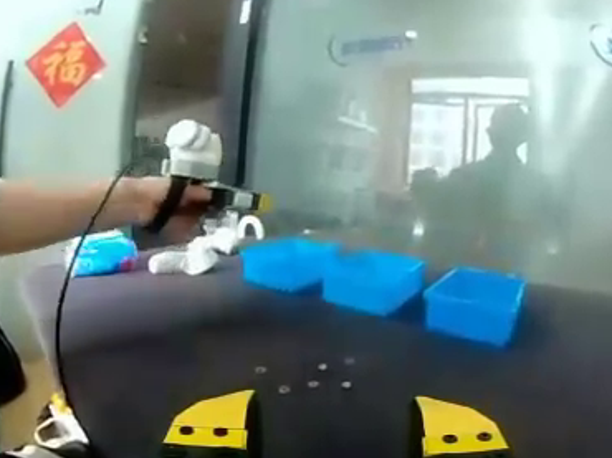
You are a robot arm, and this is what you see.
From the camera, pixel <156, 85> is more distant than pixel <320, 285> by 90.6 cm.
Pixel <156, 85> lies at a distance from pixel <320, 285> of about 142.3 cm.
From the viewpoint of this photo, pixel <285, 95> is 96.2 cm away.
